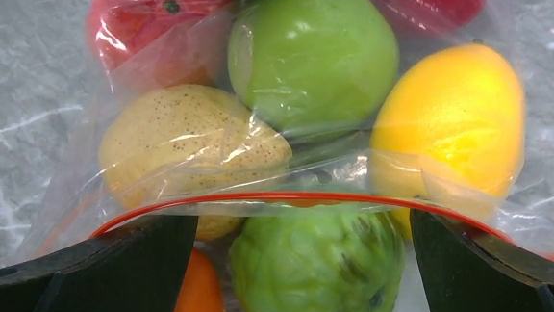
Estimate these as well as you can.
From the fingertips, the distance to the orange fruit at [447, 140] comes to 61mm.
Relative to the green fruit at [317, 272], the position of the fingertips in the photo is higher.
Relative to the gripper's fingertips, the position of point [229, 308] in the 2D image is lower.
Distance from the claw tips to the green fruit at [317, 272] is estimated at 27mm.
